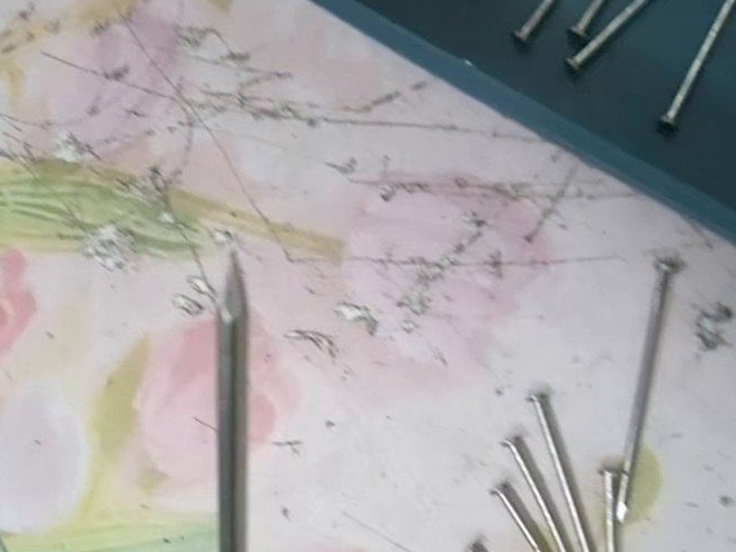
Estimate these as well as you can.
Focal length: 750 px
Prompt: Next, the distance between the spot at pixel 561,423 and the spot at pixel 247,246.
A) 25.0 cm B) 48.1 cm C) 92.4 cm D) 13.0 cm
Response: D

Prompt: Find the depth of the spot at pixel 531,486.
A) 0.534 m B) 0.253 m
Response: B

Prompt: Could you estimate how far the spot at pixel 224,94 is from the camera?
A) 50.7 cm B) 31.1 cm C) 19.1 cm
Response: B

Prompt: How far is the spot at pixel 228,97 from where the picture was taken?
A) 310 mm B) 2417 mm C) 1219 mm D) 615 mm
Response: A

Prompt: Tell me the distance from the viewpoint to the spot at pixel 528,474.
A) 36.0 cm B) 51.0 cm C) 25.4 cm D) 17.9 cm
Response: C

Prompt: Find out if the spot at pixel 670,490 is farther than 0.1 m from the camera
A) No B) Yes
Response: B

